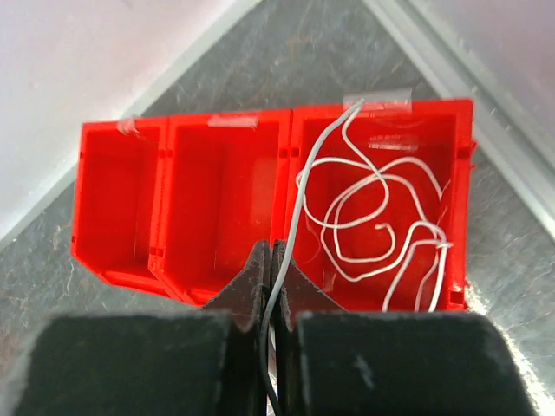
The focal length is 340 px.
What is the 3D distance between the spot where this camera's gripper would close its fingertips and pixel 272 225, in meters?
0.11

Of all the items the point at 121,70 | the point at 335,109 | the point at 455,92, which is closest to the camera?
the point at 335,109

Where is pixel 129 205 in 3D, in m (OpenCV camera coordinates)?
(-0.175, -0.003, 0.403)

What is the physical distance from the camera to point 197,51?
404 millimetres

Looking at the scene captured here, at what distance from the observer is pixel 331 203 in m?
0.31

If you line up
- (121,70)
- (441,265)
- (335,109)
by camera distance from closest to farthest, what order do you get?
(441,265)
(335,109)
(121,70)

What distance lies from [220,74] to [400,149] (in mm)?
216

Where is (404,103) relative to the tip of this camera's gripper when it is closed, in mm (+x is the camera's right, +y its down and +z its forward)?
(86, -87, 72)

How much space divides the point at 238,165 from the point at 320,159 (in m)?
0.10

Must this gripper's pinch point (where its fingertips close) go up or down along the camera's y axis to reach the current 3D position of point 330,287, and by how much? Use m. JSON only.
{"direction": "down", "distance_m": 0.054}

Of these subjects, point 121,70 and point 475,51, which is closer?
point 475,51

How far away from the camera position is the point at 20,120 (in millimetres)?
393

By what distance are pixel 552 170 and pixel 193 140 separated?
29.9cm

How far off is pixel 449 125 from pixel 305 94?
15.1 centimetres

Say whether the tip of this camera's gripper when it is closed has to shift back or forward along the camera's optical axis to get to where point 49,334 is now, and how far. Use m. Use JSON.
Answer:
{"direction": "back", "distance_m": 0.116}

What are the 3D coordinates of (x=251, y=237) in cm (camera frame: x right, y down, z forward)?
(-2.6, 3.0, 34.8)

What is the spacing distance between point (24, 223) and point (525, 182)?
64.3 centimetres

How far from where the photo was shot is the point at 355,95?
0.32 metres

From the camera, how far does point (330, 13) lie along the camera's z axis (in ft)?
1.08

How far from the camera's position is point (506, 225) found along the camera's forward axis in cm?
26.0

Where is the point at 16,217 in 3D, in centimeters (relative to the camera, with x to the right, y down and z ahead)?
(-40.9, 1.3, 52.8)

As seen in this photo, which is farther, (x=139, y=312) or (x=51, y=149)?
(x=51, y=149)

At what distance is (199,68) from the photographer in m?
0.39

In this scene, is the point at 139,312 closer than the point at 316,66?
No

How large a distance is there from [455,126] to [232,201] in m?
0.22

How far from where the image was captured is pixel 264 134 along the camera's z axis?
0.950 feet

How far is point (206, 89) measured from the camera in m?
0.39
